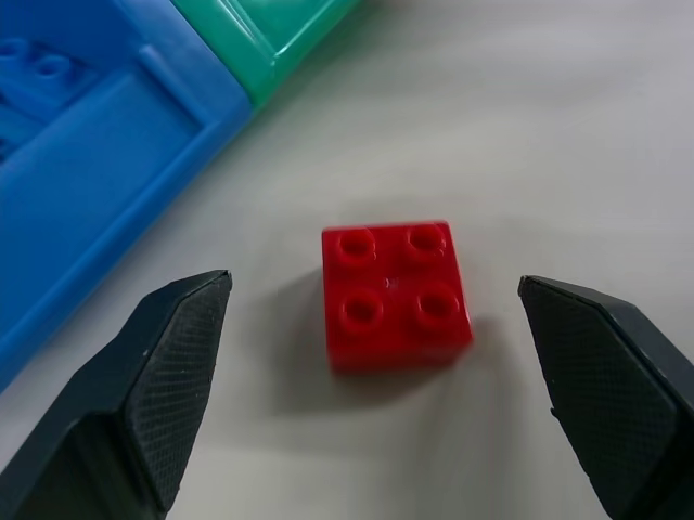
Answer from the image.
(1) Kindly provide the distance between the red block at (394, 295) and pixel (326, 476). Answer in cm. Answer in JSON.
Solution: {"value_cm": 4.5}
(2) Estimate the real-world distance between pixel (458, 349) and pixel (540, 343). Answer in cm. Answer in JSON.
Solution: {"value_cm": 1.8}
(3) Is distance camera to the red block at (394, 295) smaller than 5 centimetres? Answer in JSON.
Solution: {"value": false}
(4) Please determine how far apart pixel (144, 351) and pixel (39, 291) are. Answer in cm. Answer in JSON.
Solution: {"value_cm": 4.5}
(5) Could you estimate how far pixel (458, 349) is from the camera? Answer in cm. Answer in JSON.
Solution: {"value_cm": 9.8}
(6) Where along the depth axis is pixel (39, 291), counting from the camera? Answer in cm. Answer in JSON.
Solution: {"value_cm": 9.0}
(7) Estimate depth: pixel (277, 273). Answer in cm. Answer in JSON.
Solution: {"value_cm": 12.6}
